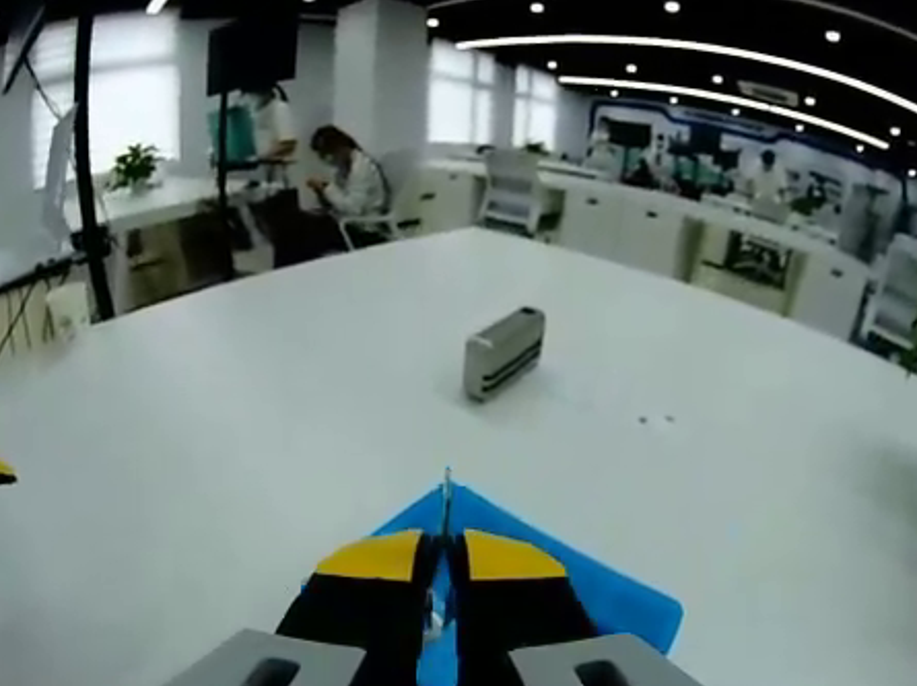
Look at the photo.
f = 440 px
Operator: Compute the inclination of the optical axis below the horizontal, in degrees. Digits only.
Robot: 27
